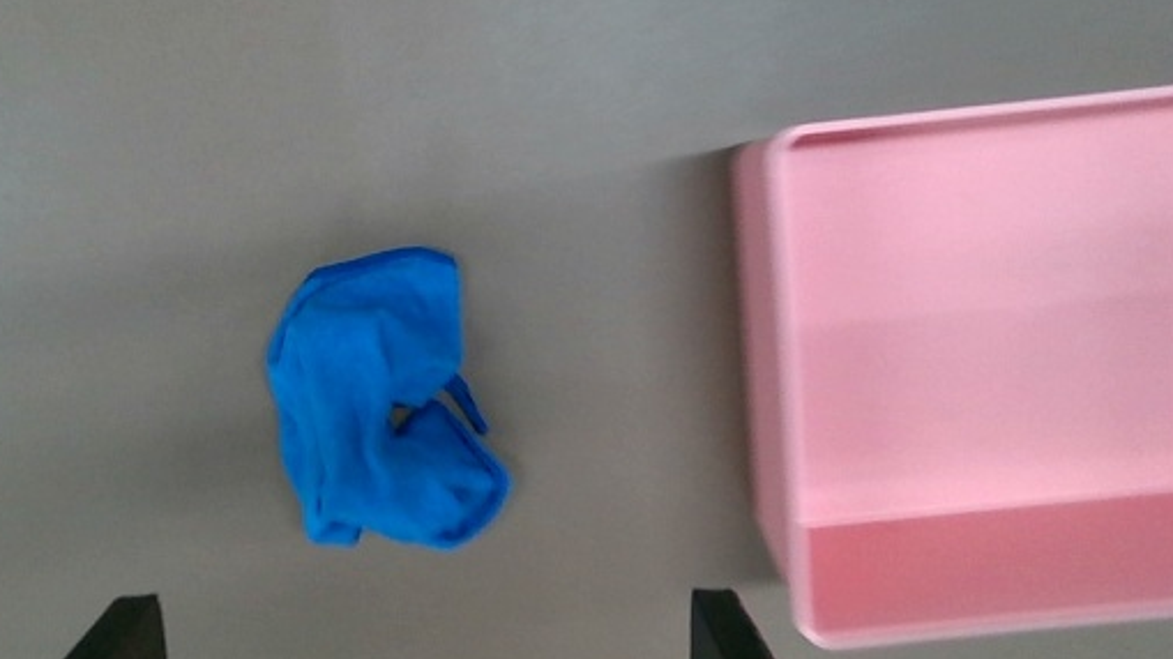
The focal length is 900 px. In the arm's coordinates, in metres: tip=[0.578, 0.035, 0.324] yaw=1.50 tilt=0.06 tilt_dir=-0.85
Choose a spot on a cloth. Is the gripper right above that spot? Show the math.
Cloth: at (381, 459)
Spot straight below the gripper: (485, 301)
Error right in the image: about -0.052 m
Error up in the image: about -0.073 m
Image right, in the arm's axes = (cos(yaw), sin(yaw)) = (cos(1.50), sin(1.50)) = (0.071, 0.997)
Image up, in the arm's axes = (-sin(yaw), cos(yaw)) = (-0.997, 0.071)
Move = error right * image right + error up * image up = -0.052 * (0.071, 0.997) + (-0.073) * (-0.997, 0.071) = (0.069, -0.057) m
New position = tip + move = (0.578, 0.035) + (0.069, -0.057) = (0.647, -0.022) m
Distance to move = sqrt(0.069^2 + (-0.057)^2) = 0.089 m
Lined up (within 0.02 m)? 0.089 >= 0.02, so no
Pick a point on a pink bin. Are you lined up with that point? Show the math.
Pink bin: at (980, 286)
Spot straight below the gripper: (485, 301)
Error right in the image: about 0.265 m
Error up in the image: about 0.007 m
Image right, in the arm's axes = (cos(yaw), sin(yaw)) = (cos(1.50), sin(1.50)) = (0.071, 0.997)
Image up, in the arm's axes = (-sin(yaw), cos(yaw)) = (-0.997, 0.071)
Move = error right * image right + error up * image up = 0.265 * (0.071, 0.997) + 0.007 * (-0.997, 0.071) = (0.012, 0.265) m
New position = tip + move = (0.578, 0.035) + (0.012, 0.265) = (0.590, 0.300) m
Distance to move = sqrt(0.012^2 + 0.265^2) = 0.265 m
Lined up (within 0.02 m)? 0.265 >= 0.02, so no
